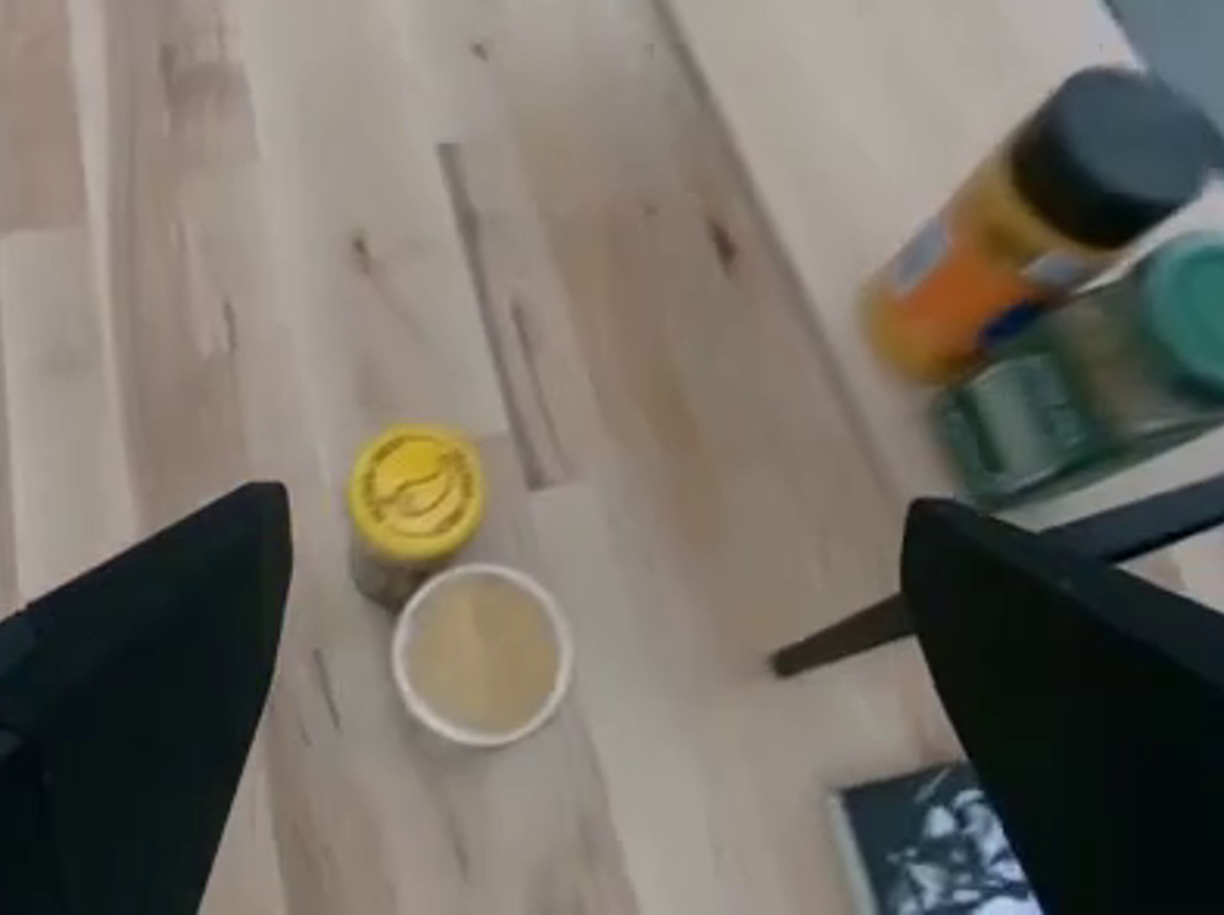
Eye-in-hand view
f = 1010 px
Operator: What's the depth of the lid at (1116, 154) in this frame in mm? Leave out the unit.
Robot: 254
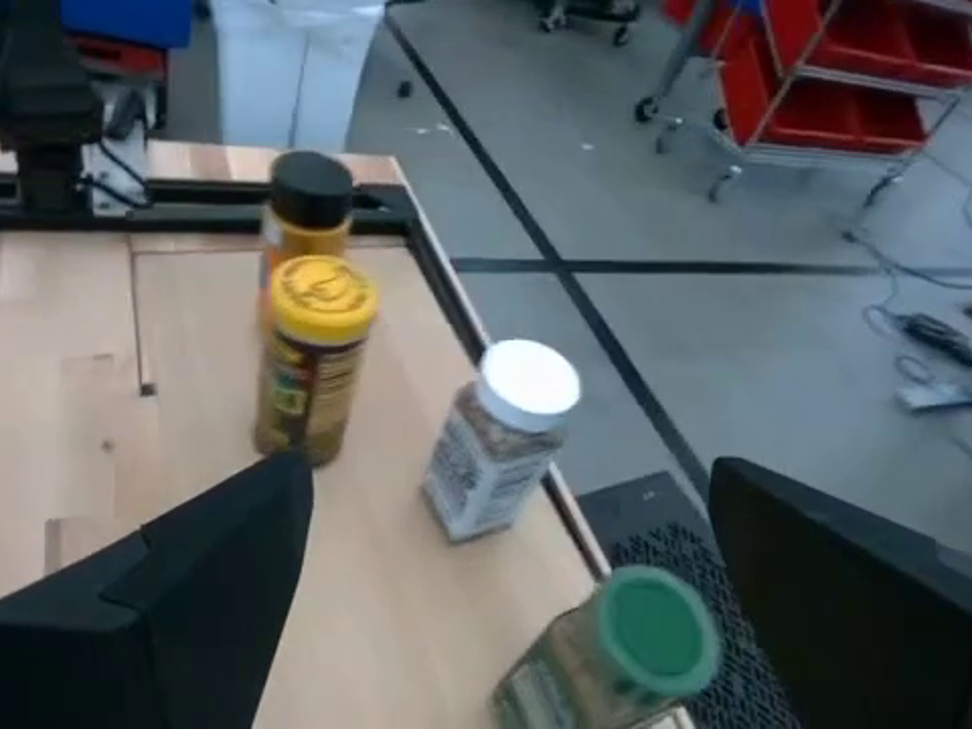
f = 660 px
Operator: What's the depth of the yellow-lidded jar at (320, 290) in this frame in mm? Leave out the unit.
Robot: 287
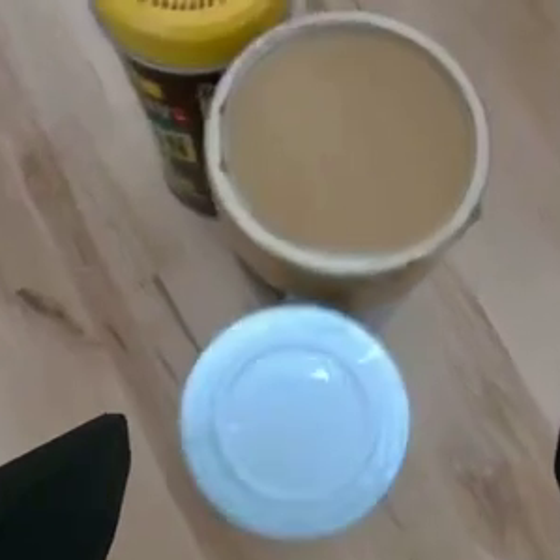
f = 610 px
Operator: What's the depth of the tan-lidded jar at (347, 143) in this frame in mm? Leave out the unit.
Robot: 125
